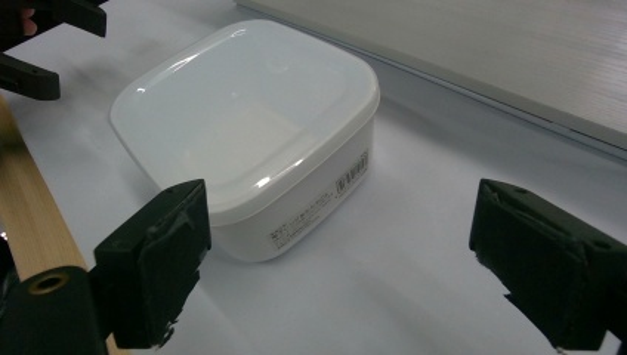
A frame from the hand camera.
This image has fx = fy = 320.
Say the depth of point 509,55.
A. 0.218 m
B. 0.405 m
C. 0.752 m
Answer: A
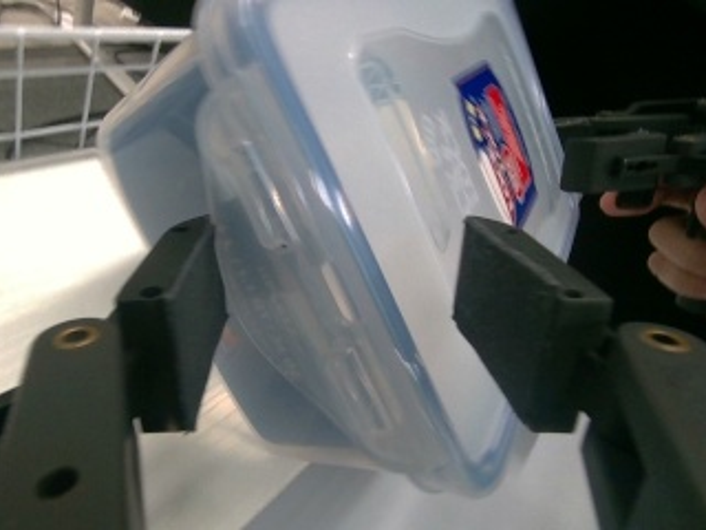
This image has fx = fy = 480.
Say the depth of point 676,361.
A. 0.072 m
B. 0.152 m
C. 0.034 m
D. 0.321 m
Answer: A
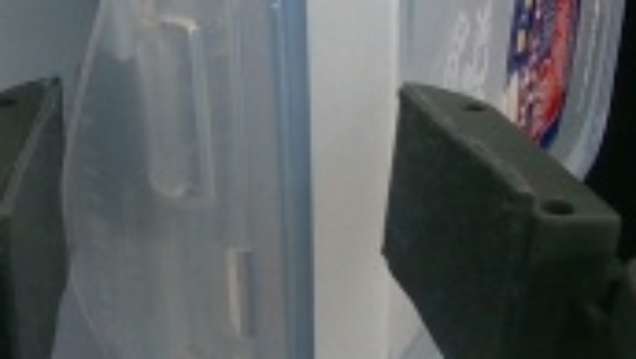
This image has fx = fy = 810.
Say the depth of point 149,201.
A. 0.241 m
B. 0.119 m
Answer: B
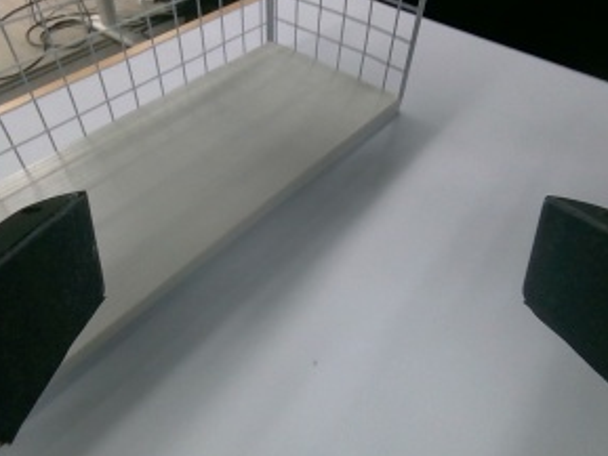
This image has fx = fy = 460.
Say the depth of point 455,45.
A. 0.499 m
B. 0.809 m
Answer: A
